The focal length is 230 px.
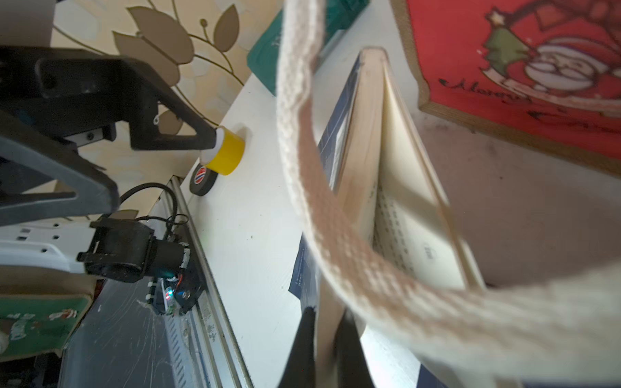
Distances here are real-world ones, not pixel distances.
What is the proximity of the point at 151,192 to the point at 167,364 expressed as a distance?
0.467 meters

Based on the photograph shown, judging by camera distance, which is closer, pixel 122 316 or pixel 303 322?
pixel 303 322

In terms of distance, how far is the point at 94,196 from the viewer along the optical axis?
133 millimetres

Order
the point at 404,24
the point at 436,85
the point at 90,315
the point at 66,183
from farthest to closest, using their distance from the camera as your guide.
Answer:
the point at 90,315 → the point at 436,85 → the point at 404,24 → the point at 66,183

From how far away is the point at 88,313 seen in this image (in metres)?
0.730

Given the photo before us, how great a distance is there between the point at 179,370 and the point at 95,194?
373 mm

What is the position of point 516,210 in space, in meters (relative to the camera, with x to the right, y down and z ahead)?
(0.175, 0.013, 0.187)

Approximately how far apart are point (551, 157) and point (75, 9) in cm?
80.5

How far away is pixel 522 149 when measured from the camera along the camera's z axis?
0.650ft

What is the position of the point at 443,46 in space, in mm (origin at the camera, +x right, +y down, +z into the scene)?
(99, -102, 164)

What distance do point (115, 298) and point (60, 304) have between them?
18.4cm

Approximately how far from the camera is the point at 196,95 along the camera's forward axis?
66.3 centimetres

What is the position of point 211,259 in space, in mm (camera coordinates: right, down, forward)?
(-184, 115, 441)

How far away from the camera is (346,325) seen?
0.080 m

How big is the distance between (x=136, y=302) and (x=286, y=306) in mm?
476

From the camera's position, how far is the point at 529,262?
17.2cm

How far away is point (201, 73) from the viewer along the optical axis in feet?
2.121

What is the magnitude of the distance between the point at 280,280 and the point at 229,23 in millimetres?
654

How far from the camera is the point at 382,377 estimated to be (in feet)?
0.682

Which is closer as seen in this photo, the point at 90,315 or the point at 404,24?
the point at 404,24

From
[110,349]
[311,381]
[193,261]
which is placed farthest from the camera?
[110,349]

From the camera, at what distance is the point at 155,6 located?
53.8cm

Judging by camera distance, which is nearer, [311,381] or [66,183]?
[311,381]
